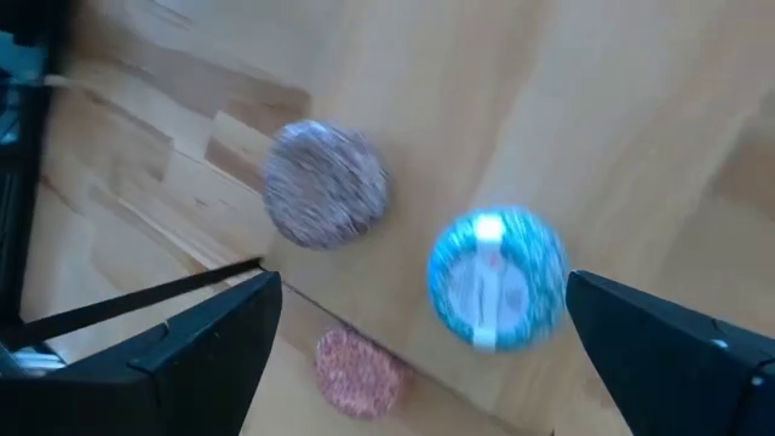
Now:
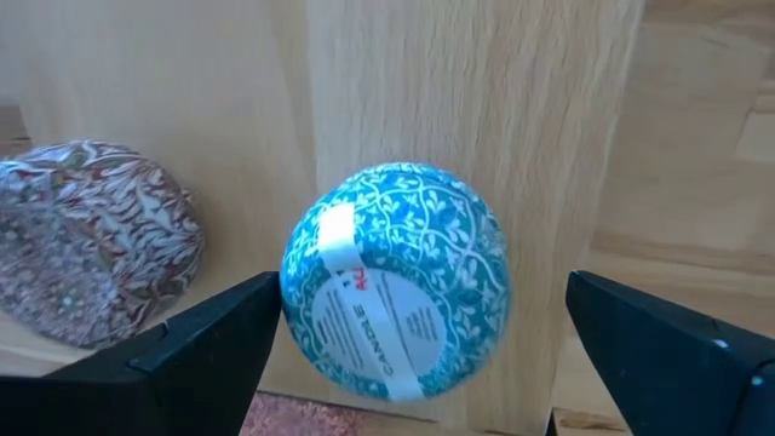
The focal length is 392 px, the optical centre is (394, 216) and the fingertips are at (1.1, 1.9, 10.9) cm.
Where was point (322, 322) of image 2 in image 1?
[456, 279]
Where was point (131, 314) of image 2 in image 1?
[344, 234]
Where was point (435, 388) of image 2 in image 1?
[503, 344]
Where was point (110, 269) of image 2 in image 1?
[351, 205]
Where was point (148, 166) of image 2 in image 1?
[381, 157]
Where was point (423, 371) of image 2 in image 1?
[502, 329]
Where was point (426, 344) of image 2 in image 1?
[512, 313]
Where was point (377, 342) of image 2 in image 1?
[482, 301]
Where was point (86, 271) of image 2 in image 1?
[336, 201]
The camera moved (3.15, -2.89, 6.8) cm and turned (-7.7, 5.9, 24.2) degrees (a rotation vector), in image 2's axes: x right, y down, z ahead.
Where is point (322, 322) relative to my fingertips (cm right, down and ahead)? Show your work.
Match in image 1: (456, 279)
Lens distortion: small
Corrected for the turn = (456, 279) rotated by (7.7, -5.9, -24.2) degrees = (425, 205)
Shift in y = 205 − 322 = -117 px
Pixels from centre = 205 − 216 = -11 px
Depth = (focal length × move down − pixels from centre × move ahead) ÷ shift = (392 × (-2.89) − (-11) × 6.8) ÷ (-117) = (-1132.88 − (-74.8)) ÷ (-117) = -1058.08 ÷ (-117) = 9.0 cm
Right of the camera = (x − centre x) × depth ÷ focal length = (322 − 394) × 9.0 ÷ 392 = -1.7 cm
Down from the camera = (y − centre y) × depth ÷ focal length = (322 − 216) × 9.0 ÷ 392 = 2.4 cm
Offset = (right, down, depth) − fingertips = (-1.7, 2.4, 9.0) − (1.1, 1.9, 10.9) = (-2.8, 0.5, -1.9) cm
Would the fingertips close on that exact spot? maybe
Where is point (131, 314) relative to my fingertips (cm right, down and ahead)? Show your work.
Match in image 1: (344, 234)
Lens distortion: small
Corrected for the turn = (344, 234) rotated by (7.7, -5.9, -24.2) degrees = (304, 210)
Shift in x = 304 − 131 = 173 px
Pixels from centre = 304 − 394 = -90 px
Depth = (focal length × move right − pixels from centre × move ahead) ÷ shift = (392 × 3.15 − (-90) × 6.8) ÷ 173 = (1234.8 − (-612)) ÷ 173 = 1846.8 ÷ 173 = 10.7 cm
Right of the camera = (x − centre x) × depth ÷ focal length = (131 − 394) × 10.7 ÷ 392 = -7.2 cm
Down from the camera = (y − centre y) × depth ÷ focal length = (314 − 216) × 10.7 ÷ 392 = 2.7 cm
Offset = (right, down, depth) − fingertips = (-7.2, 2.7, 10.7) − (1.1, 1.9, 10.9) = (-8.3, 0.8, -0.2) cm
Would the fingertips close on that exact spot? no
